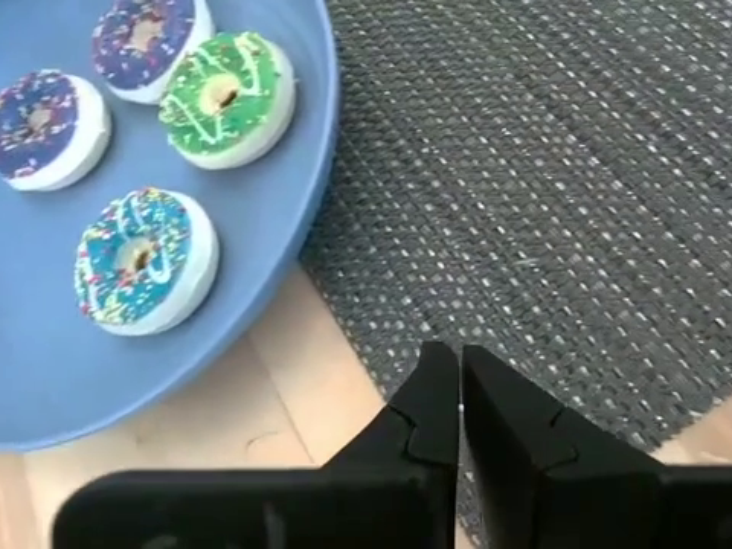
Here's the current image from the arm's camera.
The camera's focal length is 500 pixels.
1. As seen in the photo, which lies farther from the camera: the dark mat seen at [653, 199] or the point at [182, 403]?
point at [182, 403]
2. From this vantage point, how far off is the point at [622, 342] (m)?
0.124
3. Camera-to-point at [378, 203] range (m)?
0.161
